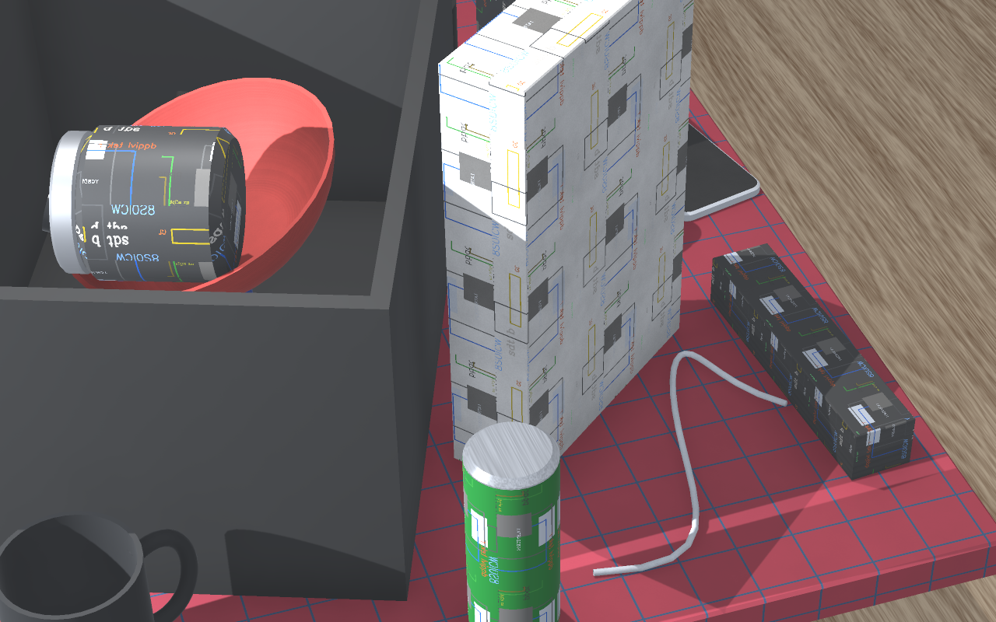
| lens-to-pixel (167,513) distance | 1.26 m |
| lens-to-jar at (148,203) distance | 1.23 m |
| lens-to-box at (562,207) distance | 1.27 m |
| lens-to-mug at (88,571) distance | 1.24 m |
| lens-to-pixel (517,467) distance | 1.19 m |
